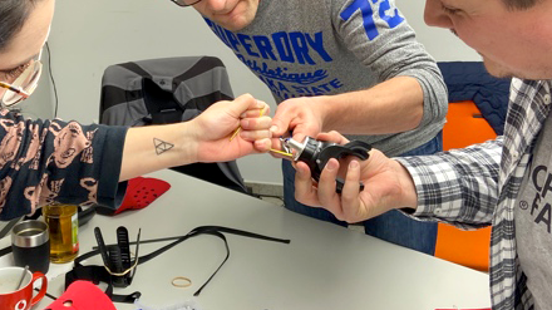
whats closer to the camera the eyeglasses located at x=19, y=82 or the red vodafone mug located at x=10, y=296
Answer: The eyeglasses
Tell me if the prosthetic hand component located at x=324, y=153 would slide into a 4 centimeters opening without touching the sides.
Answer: No
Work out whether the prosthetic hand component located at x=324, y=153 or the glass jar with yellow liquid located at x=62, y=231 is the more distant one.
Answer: The glass jar with yellow liquid
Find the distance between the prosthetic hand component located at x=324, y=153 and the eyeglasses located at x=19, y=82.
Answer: 50.8 centimeters
